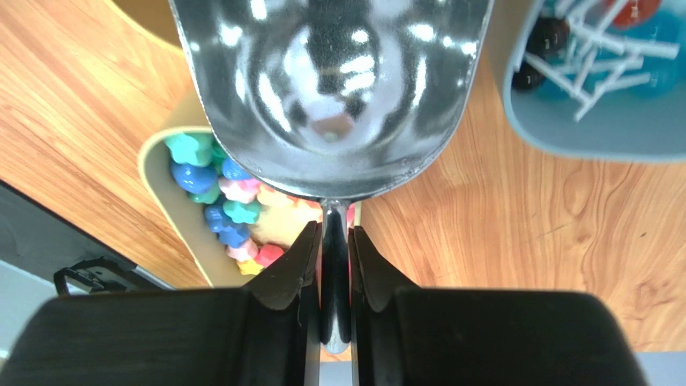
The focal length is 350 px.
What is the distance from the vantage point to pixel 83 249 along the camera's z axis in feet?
1.006

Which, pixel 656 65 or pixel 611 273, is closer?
pixel 656 65

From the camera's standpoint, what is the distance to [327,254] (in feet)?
0.368

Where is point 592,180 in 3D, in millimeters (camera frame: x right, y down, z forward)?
(146, -7, 197)

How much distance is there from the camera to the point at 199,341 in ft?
0.104

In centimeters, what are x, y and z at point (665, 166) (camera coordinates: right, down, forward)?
(17.7, -1.4, 18.5)

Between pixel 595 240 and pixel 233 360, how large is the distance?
280 mm

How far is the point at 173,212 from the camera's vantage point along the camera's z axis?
184mm

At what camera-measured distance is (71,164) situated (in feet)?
0.733

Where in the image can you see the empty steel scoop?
(330, 96)

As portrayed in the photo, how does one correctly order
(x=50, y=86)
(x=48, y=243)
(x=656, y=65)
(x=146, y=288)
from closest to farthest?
(x=656, y=65) < (x=50, y=86) < (x=48, y=243) < (x=146, y=288)

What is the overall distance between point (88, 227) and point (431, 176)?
275 mm

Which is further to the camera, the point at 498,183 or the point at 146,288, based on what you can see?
the point at 146,288

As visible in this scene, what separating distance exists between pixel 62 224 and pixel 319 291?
0.280 m

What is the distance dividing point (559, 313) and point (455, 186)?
7.29 inches

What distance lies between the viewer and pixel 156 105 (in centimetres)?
18.2

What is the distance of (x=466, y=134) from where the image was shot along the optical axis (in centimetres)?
18.0

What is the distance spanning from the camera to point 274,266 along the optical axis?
3.78 inches
